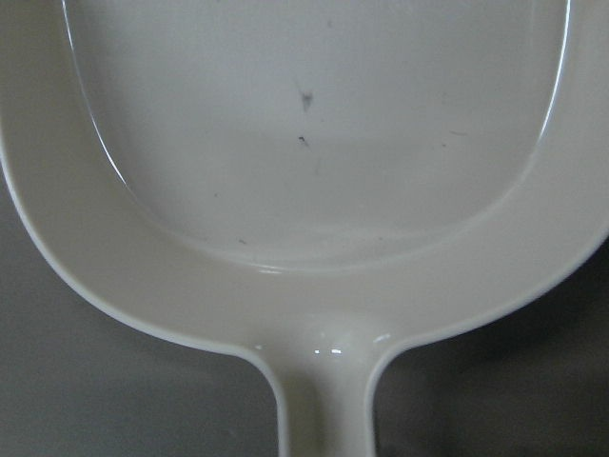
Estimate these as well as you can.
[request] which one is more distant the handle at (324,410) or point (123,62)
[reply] point (123,62)
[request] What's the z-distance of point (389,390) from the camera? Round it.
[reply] 19cm
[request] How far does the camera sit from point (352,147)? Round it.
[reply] 19cm
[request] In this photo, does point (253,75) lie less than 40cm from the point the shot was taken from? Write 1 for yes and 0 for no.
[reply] 1
